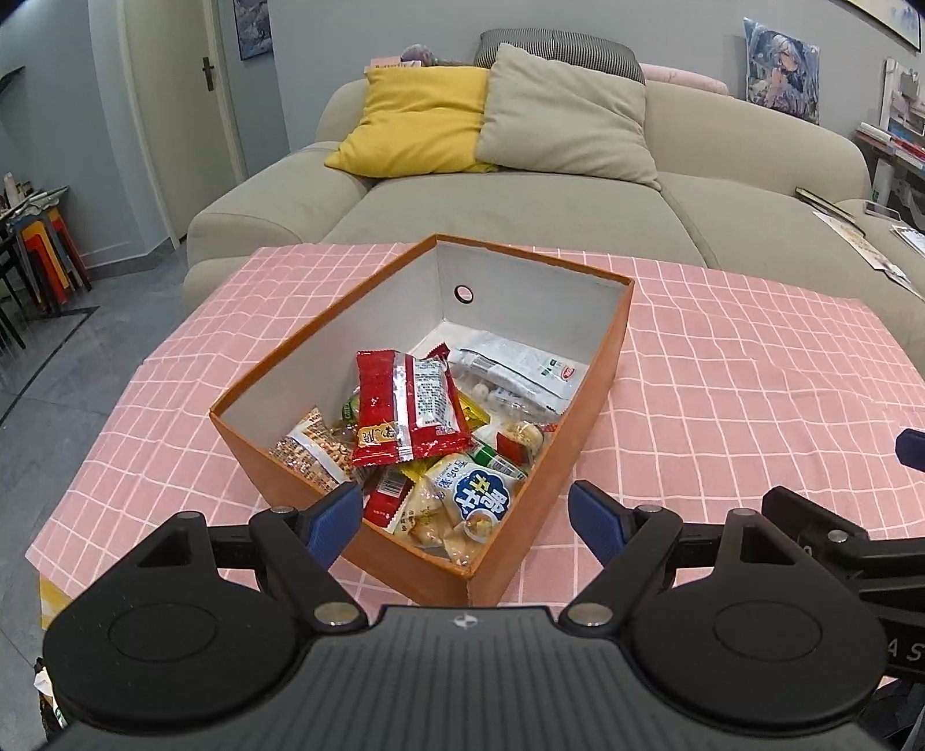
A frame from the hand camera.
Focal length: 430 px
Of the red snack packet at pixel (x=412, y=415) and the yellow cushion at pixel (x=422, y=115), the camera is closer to the red snack packet.
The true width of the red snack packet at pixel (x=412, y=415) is 8 centimeters.
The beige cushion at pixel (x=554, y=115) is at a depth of 86 centimeters.
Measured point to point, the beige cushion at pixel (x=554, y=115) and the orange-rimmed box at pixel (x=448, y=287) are 70 centimeters apart.
